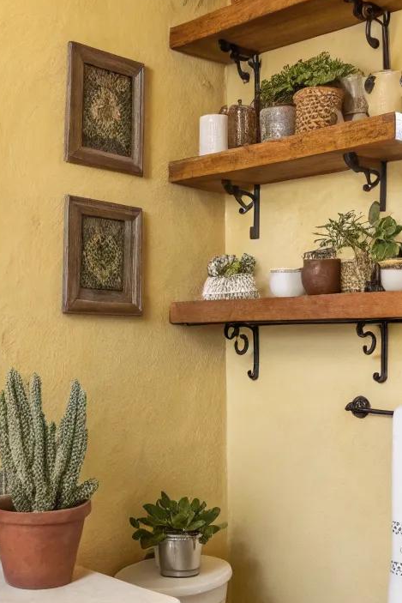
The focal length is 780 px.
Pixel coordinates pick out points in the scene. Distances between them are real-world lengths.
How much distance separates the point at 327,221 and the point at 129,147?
22.0 inches

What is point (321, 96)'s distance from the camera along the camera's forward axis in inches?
75.5

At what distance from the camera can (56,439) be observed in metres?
1.53

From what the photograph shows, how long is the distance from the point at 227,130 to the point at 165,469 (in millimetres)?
936

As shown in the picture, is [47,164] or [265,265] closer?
[47,164]

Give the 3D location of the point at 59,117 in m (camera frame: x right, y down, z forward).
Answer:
(-0.34, -0.44, 1.89)

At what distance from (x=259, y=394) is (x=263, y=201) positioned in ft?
1.82

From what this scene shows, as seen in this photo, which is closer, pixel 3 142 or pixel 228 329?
pixel 3 142

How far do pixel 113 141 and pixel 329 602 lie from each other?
1.33m

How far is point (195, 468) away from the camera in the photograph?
7.23 ft

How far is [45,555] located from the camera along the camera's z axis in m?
1.39

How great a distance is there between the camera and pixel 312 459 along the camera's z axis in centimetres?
209

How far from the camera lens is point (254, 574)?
2211mm

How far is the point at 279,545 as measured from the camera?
7.07ft

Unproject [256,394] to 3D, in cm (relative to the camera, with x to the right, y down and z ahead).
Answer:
(16, 27, 225)

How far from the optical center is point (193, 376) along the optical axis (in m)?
2.22

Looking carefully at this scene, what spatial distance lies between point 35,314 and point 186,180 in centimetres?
61

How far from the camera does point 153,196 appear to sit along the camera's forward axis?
7.02 feet

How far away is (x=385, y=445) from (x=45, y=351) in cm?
87

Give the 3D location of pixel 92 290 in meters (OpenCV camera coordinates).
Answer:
(-0.27, -0.03, 1.94)
